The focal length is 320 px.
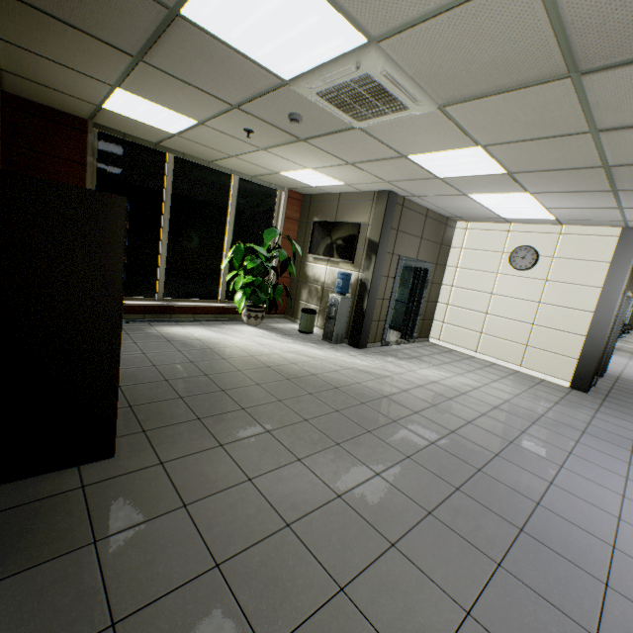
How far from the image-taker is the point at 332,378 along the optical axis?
4.89 metres

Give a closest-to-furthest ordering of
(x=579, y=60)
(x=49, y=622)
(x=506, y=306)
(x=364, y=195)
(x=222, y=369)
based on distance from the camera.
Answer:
(x=49, y=622) → (x=579, y=60) → (x=222, y=369) → (x=364, y=195) → (x=506, y=306)

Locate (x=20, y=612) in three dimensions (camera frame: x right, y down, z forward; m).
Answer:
(-1.33, 1.33, 1.42)

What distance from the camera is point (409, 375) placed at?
5.66 metres

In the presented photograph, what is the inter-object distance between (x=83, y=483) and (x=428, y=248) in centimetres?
760

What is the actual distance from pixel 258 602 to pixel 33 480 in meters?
1.73

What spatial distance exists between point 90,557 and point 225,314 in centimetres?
605

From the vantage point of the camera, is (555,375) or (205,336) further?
(555,375)

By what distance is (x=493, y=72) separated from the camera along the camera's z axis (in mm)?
2312

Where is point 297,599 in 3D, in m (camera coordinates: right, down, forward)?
(-0.10, 1.50, 1.67)

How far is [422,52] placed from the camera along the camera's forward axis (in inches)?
87.8

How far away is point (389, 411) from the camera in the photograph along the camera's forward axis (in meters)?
4.06

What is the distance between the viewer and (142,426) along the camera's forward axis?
290 cm

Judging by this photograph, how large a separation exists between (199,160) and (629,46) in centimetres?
629

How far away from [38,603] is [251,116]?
4456 millimetres

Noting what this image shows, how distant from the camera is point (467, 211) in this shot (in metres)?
6.91

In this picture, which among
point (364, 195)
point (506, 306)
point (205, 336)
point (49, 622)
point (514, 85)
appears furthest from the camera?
point (506, 306)

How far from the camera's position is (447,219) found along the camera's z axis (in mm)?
7988

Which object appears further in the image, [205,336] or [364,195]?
[364,195]

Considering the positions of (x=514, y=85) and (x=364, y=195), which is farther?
(x=364, y=195)

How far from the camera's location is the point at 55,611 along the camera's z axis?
1448 millimetres

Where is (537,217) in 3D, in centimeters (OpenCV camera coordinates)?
(445, -200, 638)

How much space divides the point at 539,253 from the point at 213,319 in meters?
7.41
